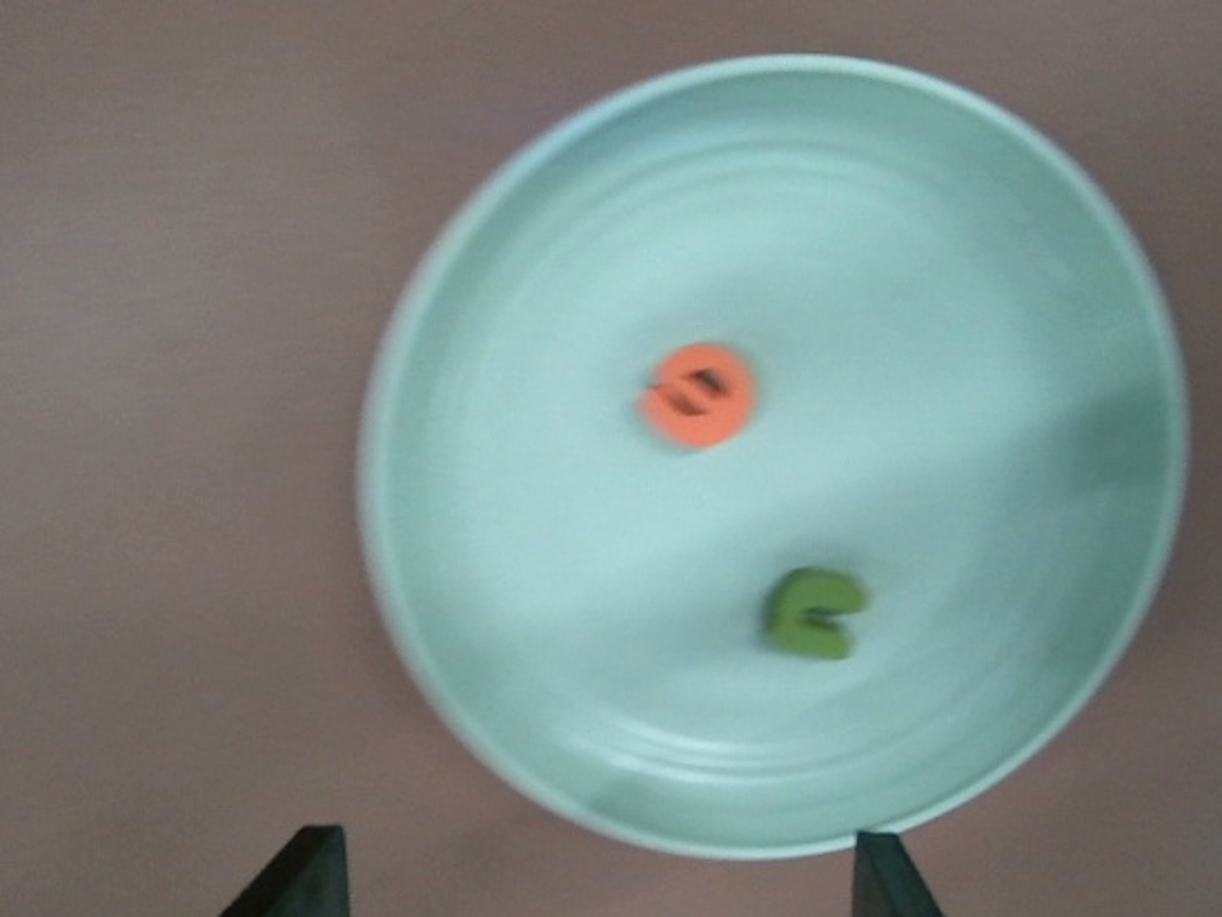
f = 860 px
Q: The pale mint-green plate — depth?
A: 21.4 cm
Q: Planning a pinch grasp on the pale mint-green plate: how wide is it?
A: 19.9 cm
